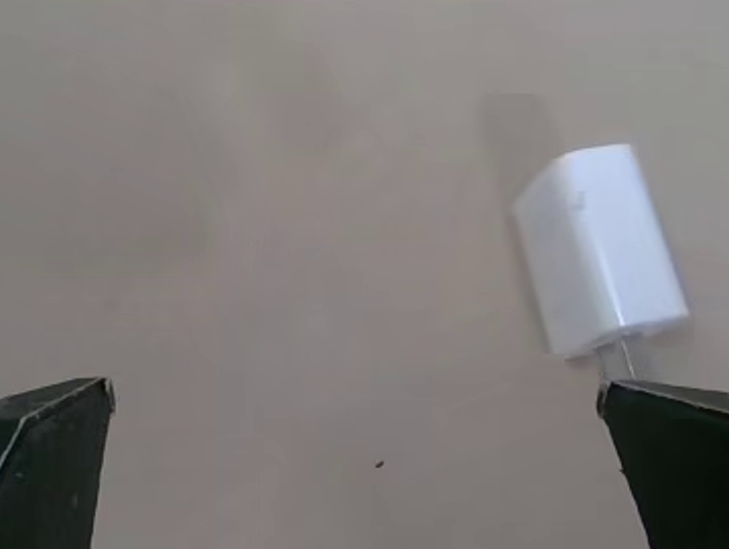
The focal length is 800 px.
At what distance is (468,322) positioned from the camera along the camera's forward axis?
0.205m

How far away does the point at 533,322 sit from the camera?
208 mm

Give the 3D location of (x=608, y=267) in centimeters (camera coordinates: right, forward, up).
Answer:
(5.4, 18.2, 0.1)

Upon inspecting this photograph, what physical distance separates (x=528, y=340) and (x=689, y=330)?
4.3 centimetres

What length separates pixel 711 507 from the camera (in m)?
0.081

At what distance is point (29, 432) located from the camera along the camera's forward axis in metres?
0.072

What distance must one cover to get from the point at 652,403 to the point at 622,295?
0.092 meters

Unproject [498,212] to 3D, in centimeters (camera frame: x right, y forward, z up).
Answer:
(3.5, 21.6, 1.6)

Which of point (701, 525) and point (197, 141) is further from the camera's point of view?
point (197, 141)

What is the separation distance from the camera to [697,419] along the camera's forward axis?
0.274ft

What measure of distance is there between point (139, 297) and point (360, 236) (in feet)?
0.192

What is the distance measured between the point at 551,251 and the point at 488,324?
24mm

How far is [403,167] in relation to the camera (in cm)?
21.8

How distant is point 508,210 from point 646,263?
0.044 meters

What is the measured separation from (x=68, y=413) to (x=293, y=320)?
11.6cm

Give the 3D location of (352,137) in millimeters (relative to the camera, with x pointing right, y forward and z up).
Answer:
(-4, 219, 37)

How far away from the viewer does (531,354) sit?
20.4cm

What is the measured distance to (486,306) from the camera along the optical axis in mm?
207

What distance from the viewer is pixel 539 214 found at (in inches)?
7.88
